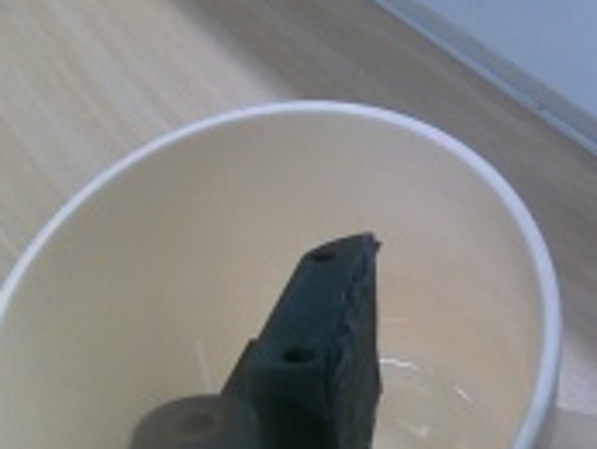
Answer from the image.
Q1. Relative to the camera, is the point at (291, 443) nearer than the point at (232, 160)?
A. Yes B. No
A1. A

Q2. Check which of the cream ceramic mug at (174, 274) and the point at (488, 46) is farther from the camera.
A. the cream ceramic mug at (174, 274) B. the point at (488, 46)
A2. B

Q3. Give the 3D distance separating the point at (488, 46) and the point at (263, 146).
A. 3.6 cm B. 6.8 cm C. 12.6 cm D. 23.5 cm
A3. C

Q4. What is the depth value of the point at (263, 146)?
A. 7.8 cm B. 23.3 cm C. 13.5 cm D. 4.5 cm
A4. C

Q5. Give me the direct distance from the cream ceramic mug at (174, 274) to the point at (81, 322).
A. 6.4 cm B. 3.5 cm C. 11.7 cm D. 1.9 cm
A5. D

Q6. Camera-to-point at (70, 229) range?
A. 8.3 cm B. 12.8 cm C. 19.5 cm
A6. B

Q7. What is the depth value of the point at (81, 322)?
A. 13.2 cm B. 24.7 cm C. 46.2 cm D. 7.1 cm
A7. A

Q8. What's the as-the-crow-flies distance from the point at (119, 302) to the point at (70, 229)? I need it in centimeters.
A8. 1.7 cm

